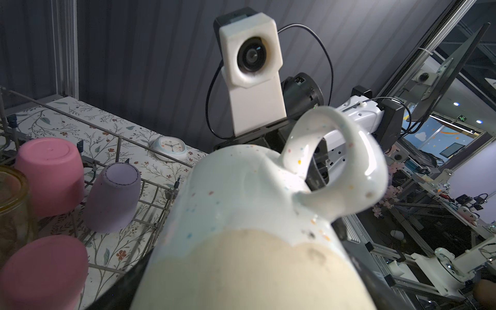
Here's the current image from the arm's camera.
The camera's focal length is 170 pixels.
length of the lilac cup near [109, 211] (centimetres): 12
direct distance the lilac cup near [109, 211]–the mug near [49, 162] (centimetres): 10
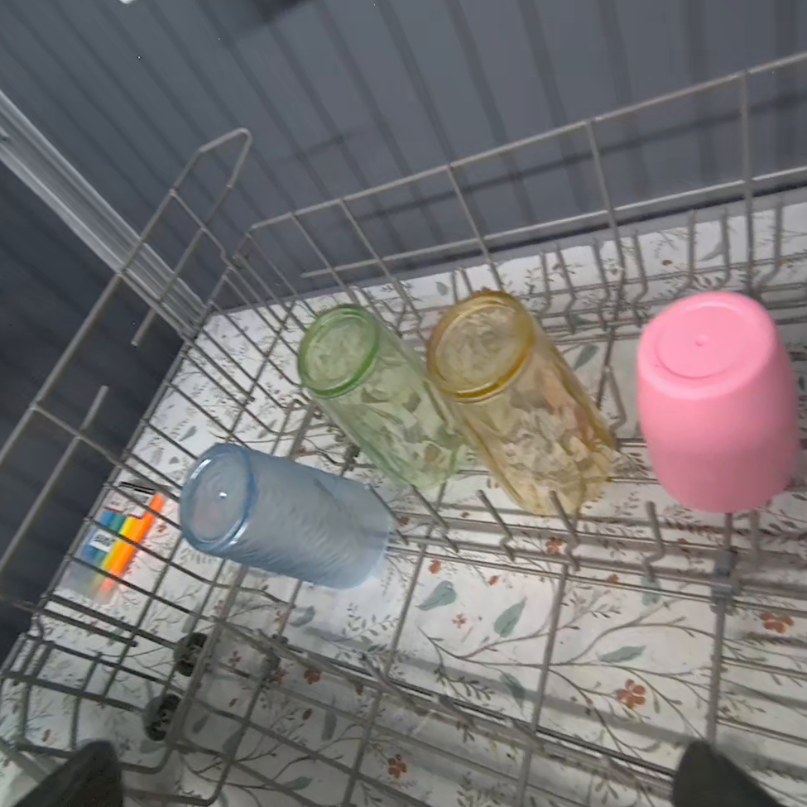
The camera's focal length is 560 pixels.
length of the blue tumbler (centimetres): 15
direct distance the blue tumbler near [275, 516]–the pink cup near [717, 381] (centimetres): 25
